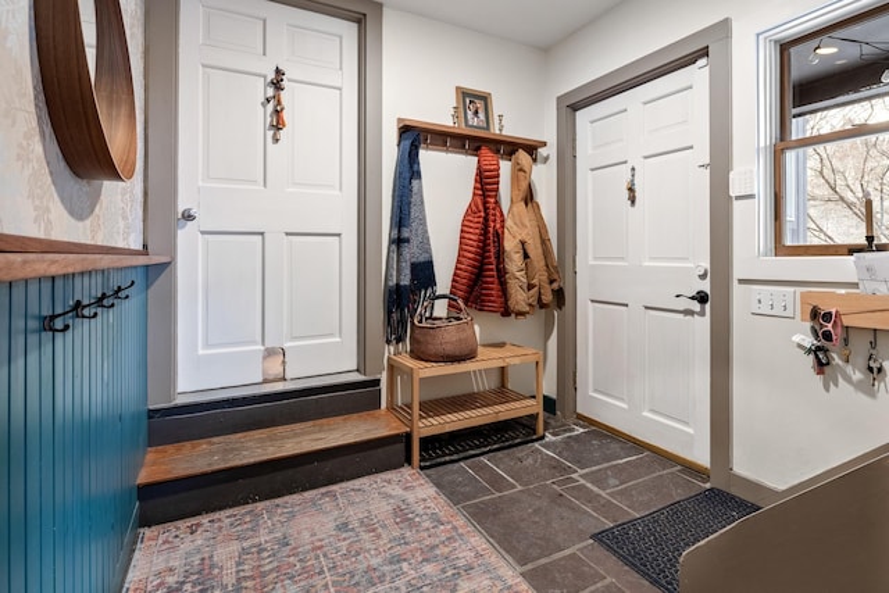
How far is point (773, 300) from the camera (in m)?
1.81
